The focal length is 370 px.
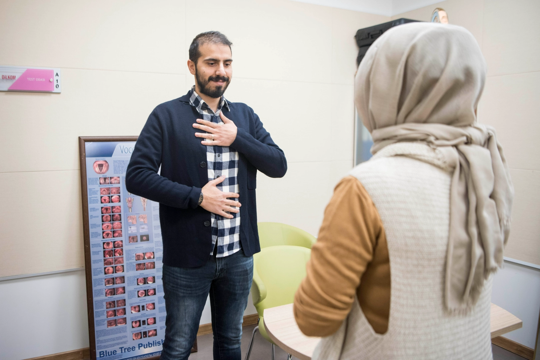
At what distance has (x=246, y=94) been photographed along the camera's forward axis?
2.91 metres

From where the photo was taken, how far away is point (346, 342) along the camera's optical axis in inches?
32.8

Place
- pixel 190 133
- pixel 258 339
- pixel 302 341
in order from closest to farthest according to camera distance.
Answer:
pixel 302 341
pixel 190 133
pixel 258 339

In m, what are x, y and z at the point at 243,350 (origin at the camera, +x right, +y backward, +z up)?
(-0.19, -2.68, -1.22)

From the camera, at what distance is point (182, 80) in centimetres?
269

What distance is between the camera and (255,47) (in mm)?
2916

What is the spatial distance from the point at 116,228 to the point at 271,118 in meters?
1.43

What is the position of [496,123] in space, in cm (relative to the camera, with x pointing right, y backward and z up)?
(167, -275, 41)

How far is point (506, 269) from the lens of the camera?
2.78 metres

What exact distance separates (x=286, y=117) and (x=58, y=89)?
64.7 inches

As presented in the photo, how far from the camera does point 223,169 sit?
1729mm

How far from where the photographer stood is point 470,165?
2.53ft

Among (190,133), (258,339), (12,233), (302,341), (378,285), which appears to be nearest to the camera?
(378,285)

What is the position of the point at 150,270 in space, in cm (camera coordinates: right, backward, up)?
(-83, -259, -63)

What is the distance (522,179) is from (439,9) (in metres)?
1.45

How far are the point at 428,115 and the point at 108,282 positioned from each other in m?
2.34

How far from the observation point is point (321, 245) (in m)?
0.76

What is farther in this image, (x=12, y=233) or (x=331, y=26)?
(x=331, y=26)

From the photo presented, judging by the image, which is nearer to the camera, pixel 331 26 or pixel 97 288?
pixel 97 288

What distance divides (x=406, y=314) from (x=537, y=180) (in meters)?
2.41

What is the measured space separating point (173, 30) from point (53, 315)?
2.09 m

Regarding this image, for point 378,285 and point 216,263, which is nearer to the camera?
point 378,285

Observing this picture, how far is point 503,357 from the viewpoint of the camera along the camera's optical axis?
267cm
